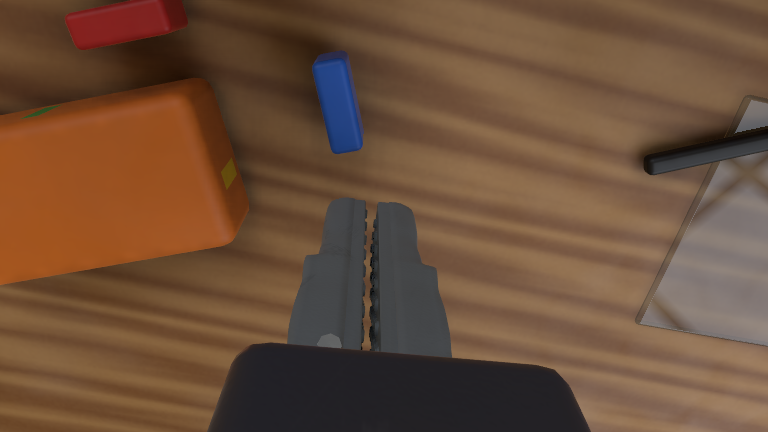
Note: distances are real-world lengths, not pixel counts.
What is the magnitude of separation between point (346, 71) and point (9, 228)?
0.373 feet

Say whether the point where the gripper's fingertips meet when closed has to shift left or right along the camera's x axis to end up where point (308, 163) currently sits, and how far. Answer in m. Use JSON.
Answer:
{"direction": "left", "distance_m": 0.022}

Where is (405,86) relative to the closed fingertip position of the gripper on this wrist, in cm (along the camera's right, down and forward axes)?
(1.2, -4.6, 1.1)

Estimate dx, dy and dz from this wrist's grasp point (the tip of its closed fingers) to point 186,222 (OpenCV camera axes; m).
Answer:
(-0.056, -0.001, -0.003)

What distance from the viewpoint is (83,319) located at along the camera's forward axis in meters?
0.216

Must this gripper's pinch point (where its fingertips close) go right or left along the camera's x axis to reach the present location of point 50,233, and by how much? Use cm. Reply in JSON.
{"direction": "left", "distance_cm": 9.8}

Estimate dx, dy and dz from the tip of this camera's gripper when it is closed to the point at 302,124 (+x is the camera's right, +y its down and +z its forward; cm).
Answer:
(-2.3, -3.4, 1.6)

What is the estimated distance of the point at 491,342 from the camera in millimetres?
225

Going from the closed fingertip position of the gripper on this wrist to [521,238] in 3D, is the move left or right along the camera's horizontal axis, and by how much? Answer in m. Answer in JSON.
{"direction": "right", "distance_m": 0.057}

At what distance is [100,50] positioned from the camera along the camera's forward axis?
0.173m

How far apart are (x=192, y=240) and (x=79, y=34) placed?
65mm

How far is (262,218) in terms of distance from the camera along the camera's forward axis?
0.653 feet

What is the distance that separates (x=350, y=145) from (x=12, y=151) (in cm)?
9.7

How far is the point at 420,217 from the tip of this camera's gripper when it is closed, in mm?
36

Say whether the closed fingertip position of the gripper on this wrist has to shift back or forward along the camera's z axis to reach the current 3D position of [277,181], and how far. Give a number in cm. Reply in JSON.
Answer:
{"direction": "forward", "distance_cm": 2.4}

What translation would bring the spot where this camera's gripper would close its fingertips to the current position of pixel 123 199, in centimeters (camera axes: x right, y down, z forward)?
(-7.3, -0.8, -0.6)

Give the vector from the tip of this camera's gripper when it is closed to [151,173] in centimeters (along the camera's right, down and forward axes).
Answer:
(-6.4, -1.5, -0.9)

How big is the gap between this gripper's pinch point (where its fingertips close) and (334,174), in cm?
3.2

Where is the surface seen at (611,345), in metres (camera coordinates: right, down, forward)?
(0.095, 0.054, 0.227)

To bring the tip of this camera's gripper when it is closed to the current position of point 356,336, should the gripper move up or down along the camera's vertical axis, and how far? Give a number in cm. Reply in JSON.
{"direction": "down", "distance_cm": 2.0}
